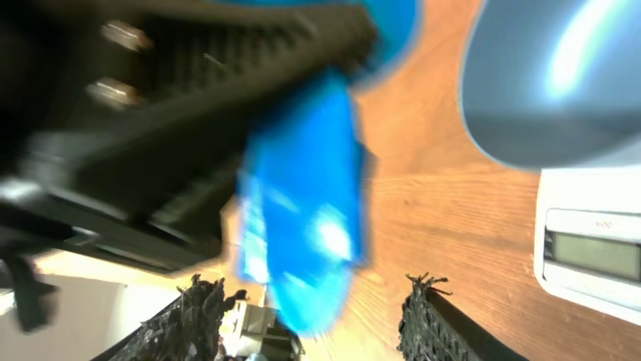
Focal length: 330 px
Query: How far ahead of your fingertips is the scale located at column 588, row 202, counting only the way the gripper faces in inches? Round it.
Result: 5
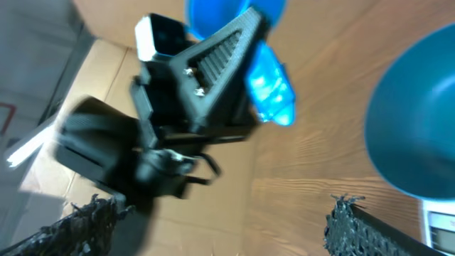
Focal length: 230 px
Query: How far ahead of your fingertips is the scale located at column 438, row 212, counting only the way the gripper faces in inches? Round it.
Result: 5
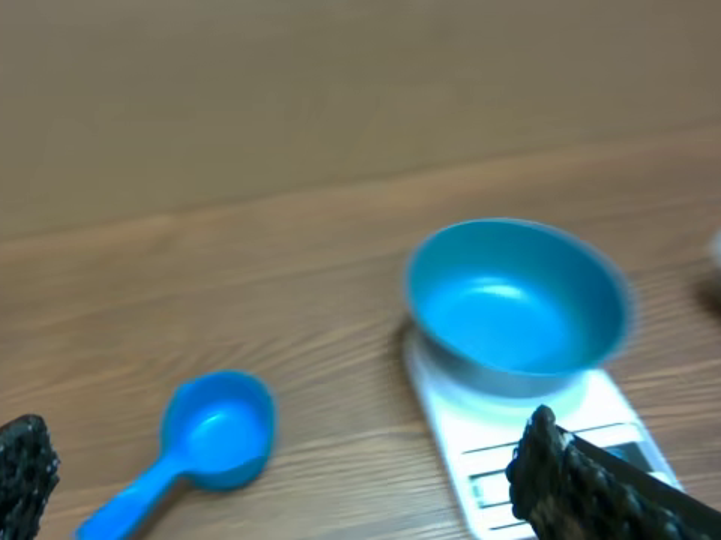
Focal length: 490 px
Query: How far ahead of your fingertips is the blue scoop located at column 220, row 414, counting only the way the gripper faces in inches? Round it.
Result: 10
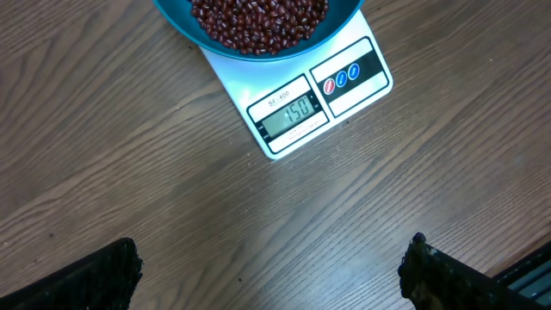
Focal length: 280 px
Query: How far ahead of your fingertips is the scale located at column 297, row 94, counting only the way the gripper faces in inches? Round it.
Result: 8
